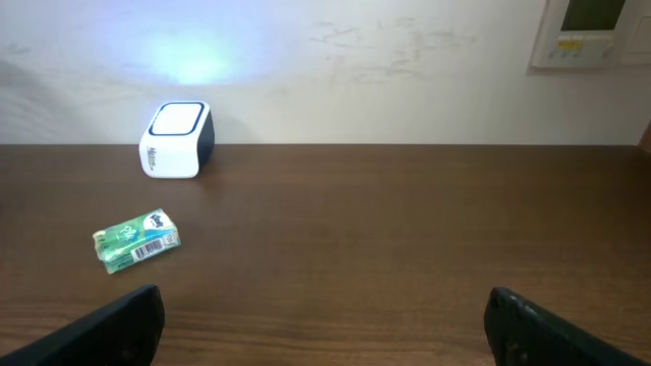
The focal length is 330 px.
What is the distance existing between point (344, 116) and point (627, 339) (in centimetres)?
46.7

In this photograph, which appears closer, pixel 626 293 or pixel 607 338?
pixel 607 338

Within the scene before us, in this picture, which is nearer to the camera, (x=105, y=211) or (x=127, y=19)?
(x=105, y=211)

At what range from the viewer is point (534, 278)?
32.7cm

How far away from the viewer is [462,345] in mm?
264

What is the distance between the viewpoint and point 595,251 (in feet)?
1.182

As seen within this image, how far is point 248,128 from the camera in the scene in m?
0.624

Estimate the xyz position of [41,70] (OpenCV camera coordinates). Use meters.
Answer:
(-0.503, -0.199, 0.585)

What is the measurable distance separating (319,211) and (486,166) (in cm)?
30.2

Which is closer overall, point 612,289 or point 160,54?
point 612,289

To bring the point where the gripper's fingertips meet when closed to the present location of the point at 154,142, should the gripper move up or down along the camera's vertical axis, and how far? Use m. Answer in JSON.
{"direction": "up", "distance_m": 0.093}

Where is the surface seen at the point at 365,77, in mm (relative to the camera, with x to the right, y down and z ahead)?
(74, -179, 568)

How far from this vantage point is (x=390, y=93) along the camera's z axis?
57.9cm

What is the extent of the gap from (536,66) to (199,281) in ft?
1.965

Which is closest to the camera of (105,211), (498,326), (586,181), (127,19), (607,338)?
(498,326)

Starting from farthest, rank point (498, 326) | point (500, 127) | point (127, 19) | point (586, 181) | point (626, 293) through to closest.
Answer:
point (500, 127)
point (127, 19)
point (586, 181)
point (626, 293)
point (498, 326)

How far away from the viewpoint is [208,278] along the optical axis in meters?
0.333

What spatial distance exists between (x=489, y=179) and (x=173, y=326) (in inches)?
18.10

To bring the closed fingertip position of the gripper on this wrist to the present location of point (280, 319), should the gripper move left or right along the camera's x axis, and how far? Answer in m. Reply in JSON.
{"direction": "left", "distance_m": 0.037}

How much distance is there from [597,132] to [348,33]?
0.489 m

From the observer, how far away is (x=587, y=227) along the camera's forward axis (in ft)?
1.308

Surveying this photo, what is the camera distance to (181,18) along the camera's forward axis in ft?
1.754

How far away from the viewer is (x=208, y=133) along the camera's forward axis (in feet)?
1.818

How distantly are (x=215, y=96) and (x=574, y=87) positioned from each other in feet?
2.055

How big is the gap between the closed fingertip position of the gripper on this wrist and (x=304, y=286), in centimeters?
23.7

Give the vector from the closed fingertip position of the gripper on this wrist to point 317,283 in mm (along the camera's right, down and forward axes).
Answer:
(-4, 65, 230)

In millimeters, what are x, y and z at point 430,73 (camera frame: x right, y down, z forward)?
(184, -184, 560)
